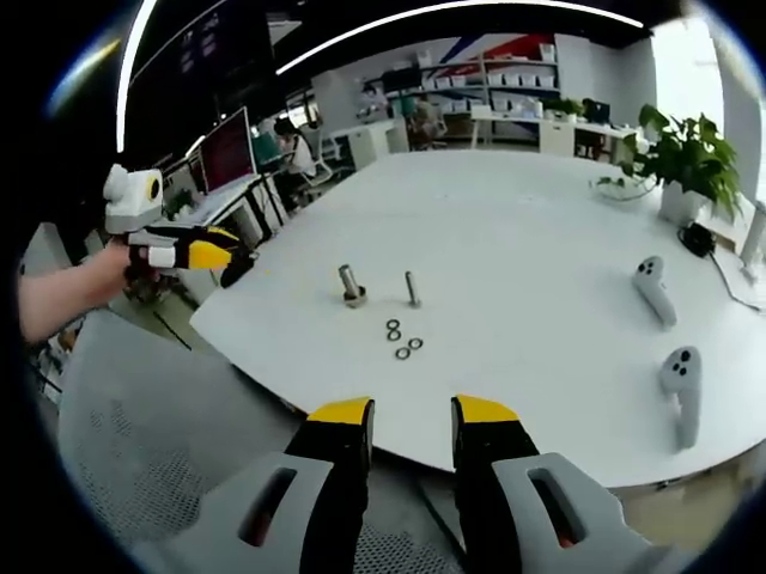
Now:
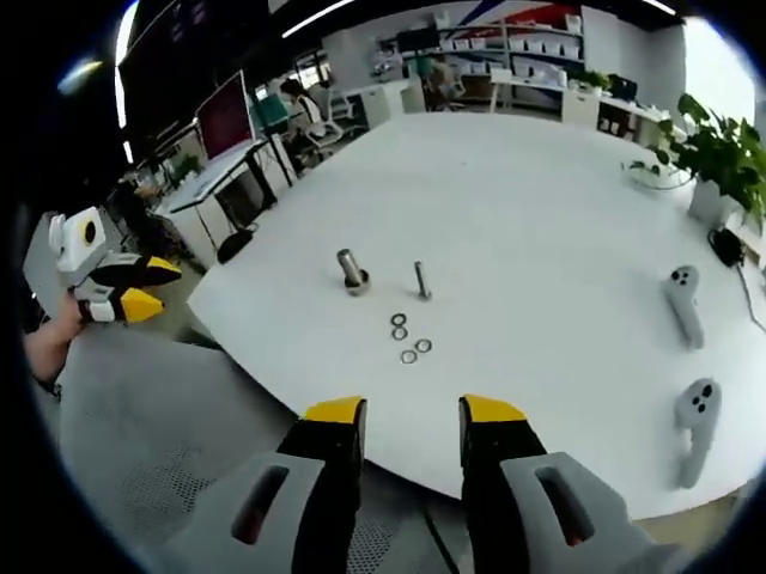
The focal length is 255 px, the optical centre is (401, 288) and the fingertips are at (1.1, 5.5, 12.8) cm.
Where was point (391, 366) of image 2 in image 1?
[387, 363]
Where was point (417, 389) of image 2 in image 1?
[411, 379]
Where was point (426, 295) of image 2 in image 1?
[416, 303]
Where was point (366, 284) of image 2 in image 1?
[363, 297]
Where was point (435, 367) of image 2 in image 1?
[426, 360]
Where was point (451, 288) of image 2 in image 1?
[439, 296]
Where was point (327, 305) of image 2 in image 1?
[327, 317]
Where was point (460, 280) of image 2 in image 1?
[445, 289]
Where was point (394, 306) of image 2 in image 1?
[388, 314]
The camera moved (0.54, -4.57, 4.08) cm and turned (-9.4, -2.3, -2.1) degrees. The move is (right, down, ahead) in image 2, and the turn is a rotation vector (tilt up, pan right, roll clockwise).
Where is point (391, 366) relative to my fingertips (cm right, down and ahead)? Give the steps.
Match in image 1: (387, 363)
Lens distortion: small
Corrected for the turn = (387, 363) rotated by (9.4, 2.3, 2.1) degrees = (396, 319)
Disparity in y = 319 - 366 = -47 px
Pixels from centre = 319 - 288 = 31 px
Depth = (focal length * move down - pixels from centre * move ahead) / disparity = (255 * (-4.57) - 31 * 4.08) / (-47) = (-1165.35 - 126.48) / (-47) = -1291.83 / (-47) = 27.5 cm
Right of the camera ≈ -1.2 cm
Down from the camera ≈ 8.6 cm
From the fingertips = (right, down, depth) - fingertips = (-1.2, 8.6, 27.5) - (1.1, 5.5, 12.8) = (-2.3, 3.1, 14.7) cm
Is that point where the fingertips would close? no
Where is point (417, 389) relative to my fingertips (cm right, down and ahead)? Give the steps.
Match in image 1: (411, 379)
Lens distortion: small
Corrected for the turn = (411, 379) rotated by (9.4, 2.3, 2.1) degrees = (418, 335)
Disparity in y = 335 - 389 = -54 px
Pixels from centre = 335 - 288 = 47 px
Depth = (focal length * move down - pixels from centre * move ahead) / disparity = (255 * (-4.57) - 47 * 4.08) / (-54) = (-1165.35 - 191.76) / (-54) = -1357.11 / (-54) = 25.1 cm
Right of the camera ≈ 1.6 cm
Down from the camera ≈ 10.5 cm
From the fingertips = (right, down, depth) - fingertips = (1.6, 10.5, 25.1) - (1.1, 5.5, 12.8) = (0.5, 5.0, 12.3) cm
Is that point where the fingertips would close? no
